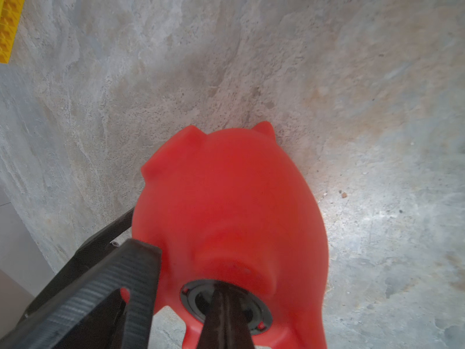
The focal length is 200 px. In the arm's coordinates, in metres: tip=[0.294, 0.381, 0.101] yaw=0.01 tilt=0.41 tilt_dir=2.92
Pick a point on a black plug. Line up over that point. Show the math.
Black plug: pixel (192, 297)
Where the gripper would land: (265, 209)
Error right in the image ~ -0.013 m
Error up in the image ~ 0.003 m
Image right, in the arm's axes = (cos(yaw), sin(yaw)) = (cos(0.01), sin(0.01)) = (1.000, 0.010)
Image up, in the arm's axes = (-sin(yaw), cos(yaw)) = (-0.010, 1.000)
Move = error right * image right + error up * image up = -0.013 * (1.000, 0.010) + 0.003 * (-0.010, 1.000) = (-0.013, 0.003) m
New position = tip + move = (0.294, 0.381) + (-0.013, 0.003) = (0.281, 0.384) m
Distance to move = sqrt((-0.013)**2 + 0.003**2) = 0.013 m
Lined up before the move (within 0.02 m)? 0.013 < 0.02, so yes
